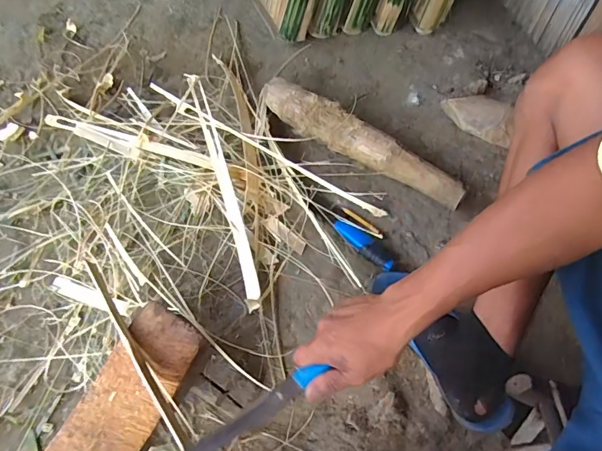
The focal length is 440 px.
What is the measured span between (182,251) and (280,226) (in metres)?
0.174

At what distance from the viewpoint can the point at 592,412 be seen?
0.412m

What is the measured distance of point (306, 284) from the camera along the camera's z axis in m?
0.733

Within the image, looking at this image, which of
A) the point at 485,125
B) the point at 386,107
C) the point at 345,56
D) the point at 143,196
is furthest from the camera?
the point at 345,56

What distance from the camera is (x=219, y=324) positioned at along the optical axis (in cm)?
70.5

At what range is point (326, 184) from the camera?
0.814 metres

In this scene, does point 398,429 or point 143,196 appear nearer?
point 398,429

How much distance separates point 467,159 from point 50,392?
84.3 cm

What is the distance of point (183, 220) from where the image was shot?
79.6 cm

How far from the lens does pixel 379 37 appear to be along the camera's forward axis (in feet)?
3.788

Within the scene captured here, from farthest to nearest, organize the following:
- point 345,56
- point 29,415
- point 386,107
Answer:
point 345,56 > point 386,107 > point 29,415

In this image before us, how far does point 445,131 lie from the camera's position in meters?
0.985

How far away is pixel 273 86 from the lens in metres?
0.925

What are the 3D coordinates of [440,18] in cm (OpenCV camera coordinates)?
(36.5, -53.9, 115.8)

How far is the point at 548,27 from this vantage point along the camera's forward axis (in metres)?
1.091

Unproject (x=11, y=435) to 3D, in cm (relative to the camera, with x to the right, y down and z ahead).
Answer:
(-40.7, 29.6, 62.5)

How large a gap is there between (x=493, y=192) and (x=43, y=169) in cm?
89.3

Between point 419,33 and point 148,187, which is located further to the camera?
point 419,33

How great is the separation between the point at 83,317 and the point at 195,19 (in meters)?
0.876

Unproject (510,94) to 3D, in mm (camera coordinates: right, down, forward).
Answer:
(498, -311, 1055)

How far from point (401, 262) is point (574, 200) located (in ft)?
1.378

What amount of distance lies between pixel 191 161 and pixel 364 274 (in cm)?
39.0

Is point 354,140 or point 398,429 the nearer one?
point 398,429
